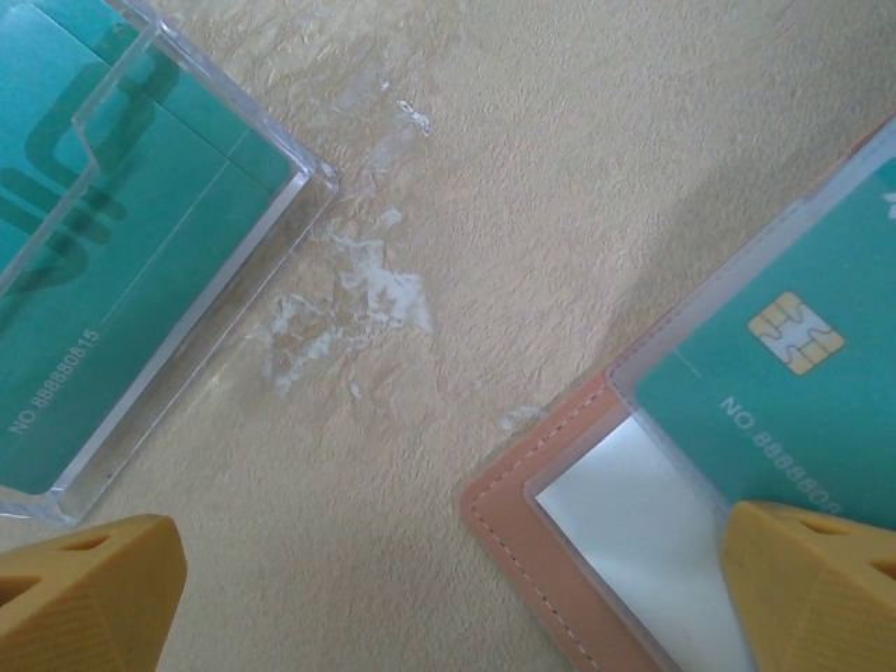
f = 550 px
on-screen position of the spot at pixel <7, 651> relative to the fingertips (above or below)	below
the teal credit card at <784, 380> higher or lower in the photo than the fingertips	higher
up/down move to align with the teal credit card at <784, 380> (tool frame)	up by 27 millimeters
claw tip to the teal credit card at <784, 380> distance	60 millimeters
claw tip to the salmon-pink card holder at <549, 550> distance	23 millimeters
